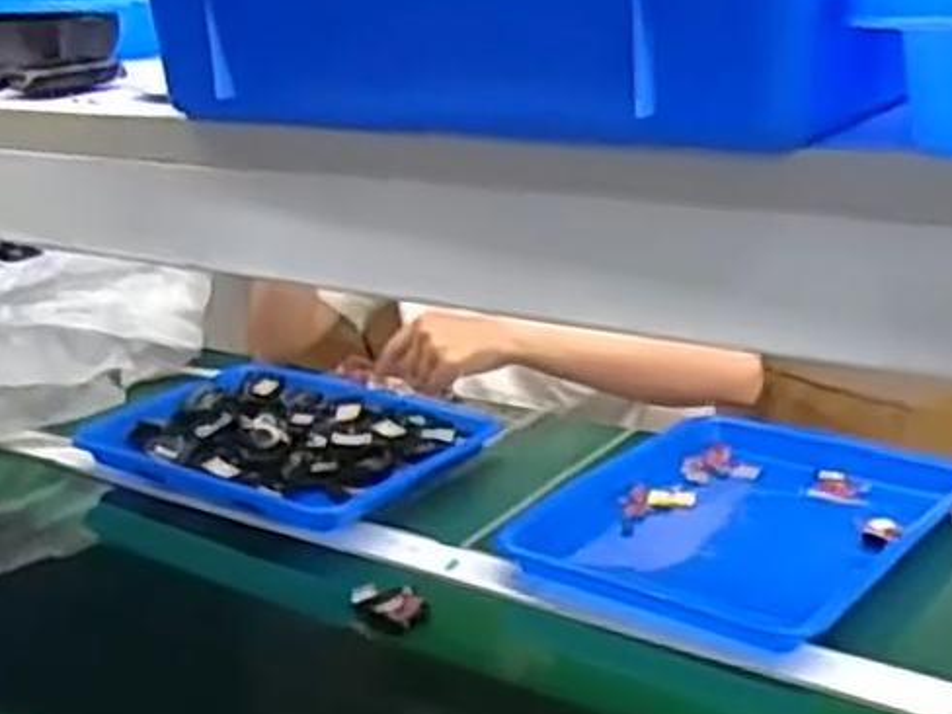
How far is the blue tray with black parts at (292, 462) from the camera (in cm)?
123.2
